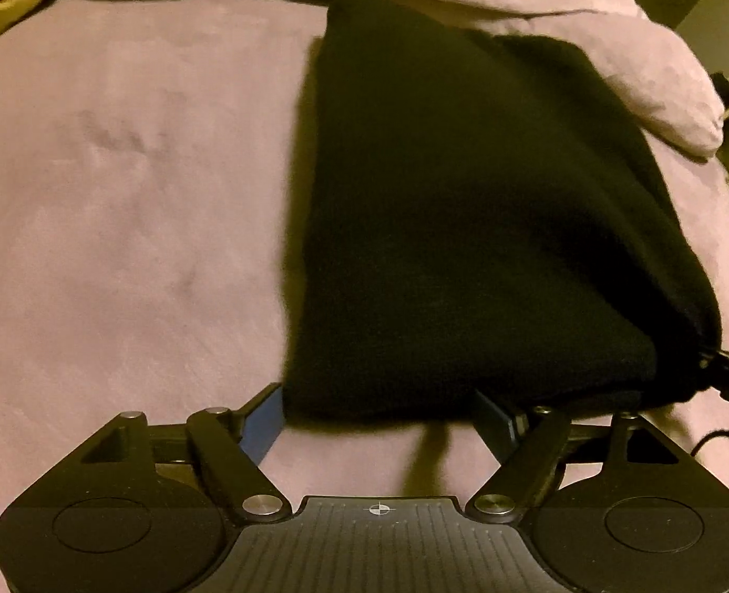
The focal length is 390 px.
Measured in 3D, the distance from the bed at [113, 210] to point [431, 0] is 38.3 cm.
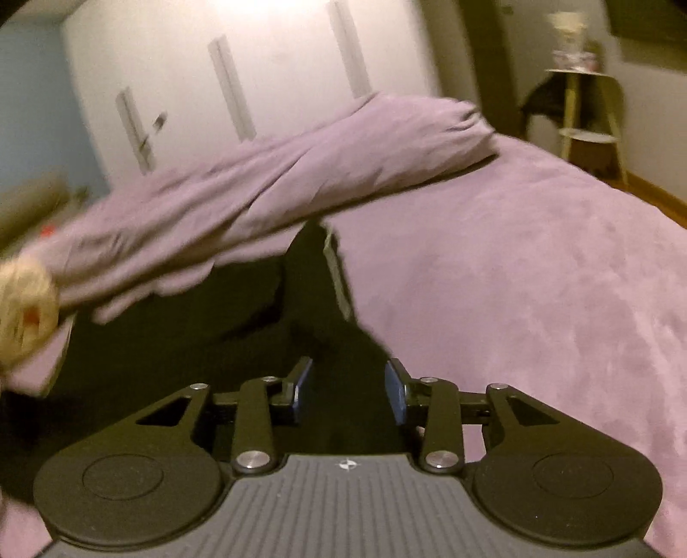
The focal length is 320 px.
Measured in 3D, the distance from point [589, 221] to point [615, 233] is 4.5 cm.
